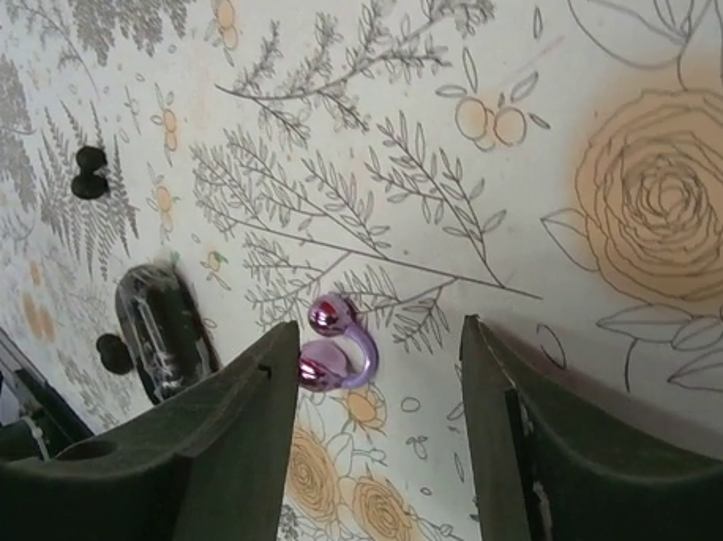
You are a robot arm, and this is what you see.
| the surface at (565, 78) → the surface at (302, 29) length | 3.3 inches. |
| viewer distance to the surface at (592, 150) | 4.7 inches. |
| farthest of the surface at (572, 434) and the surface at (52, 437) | The surface at (52, 437). |
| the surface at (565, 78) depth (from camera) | 4.7 inches. |
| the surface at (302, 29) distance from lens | 6.9 inches. |
